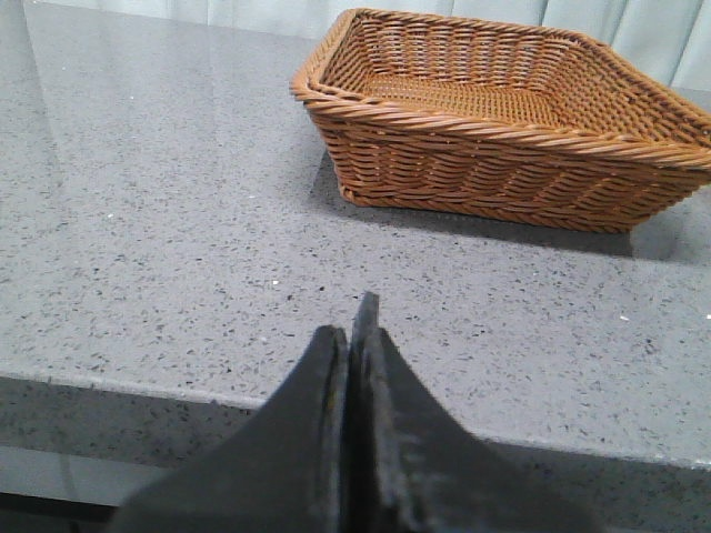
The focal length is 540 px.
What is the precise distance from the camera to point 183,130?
1.296 ft

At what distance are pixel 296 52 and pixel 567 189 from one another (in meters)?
0.458

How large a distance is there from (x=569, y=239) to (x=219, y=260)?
0.195 meters

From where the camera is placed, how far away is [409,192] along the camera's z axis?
30.5 cm

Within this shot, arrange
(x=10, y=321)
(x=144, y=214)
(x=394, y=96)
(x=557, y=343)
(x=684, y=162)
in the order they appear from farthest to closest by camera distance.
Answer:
(x=394, y=96) > (x=144, y=214) > (x=684, y=162) > (x=557, y=343) > (x=10, y=321)

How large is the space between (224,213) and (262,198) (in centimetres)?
2.8

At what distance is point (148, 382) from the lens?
0.188 meters

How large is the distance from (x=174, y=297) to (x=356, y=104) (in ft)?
0.396

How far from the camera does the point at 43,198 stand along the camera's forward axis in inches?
11.35

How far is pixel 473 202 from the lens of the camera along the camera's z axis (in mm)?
306

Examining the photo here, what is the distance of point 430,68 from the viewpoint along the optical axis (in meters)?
0.555

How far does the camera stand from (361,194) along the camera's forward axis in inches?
12.33

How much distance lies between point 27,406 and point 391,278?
153 millimetres

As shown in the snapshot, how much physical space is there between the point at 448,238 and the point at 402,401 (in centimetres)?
22.5

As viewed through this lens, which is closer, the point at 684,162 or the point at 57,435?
the point at 57,435

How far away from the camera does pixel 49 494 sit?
20.8 cm

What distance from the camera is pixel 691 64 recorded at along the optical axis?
2.372 feet

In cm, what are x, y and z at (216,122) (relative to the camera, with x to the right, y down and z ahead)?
(-10.7, -9.1, 41.6)

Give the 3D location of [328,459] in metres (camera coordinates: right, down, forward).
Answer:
(-0.004, 0.027, 0.069)

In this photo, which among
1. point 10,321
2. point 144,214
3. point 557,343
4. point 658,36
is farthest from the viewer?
point 658,36

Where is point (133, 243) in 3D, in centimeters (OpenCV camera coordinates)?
(-10.6, 0.1, 26.0)

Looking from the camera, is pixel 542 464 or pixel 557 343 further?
pixel 557 343
